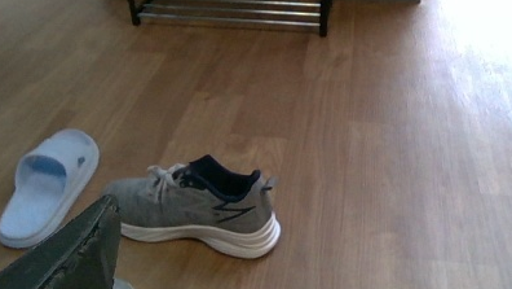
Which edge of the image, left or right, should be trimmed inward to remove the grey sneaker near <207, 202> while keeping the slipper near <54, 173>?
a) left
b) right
b)
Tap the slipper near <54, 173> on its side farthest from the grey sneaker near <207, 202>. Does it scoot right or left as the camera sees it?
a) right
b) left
a)
